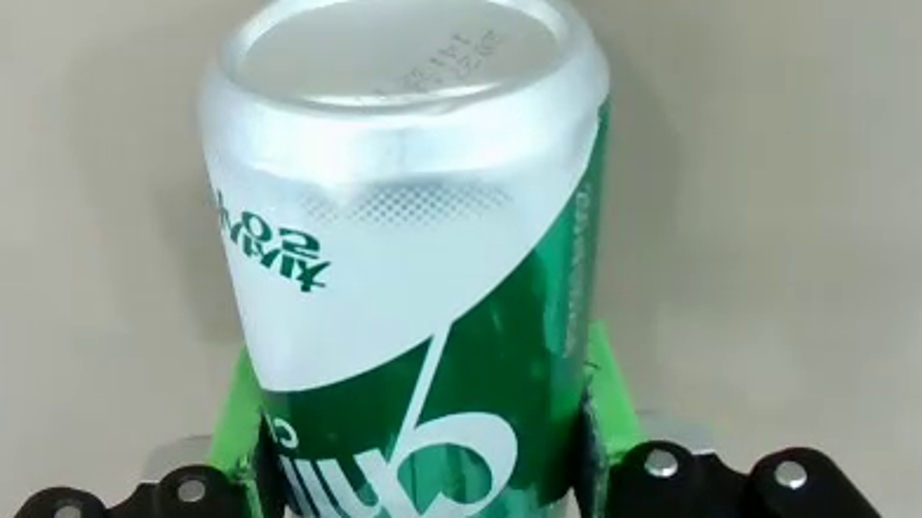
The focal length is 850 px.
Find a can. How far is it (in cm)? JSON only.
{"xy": [403, 121], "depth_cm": 8.8}
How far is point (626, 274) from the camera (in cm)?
16.2
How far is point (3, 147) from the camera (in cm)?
14.9
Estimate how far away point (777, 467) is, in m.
0.099
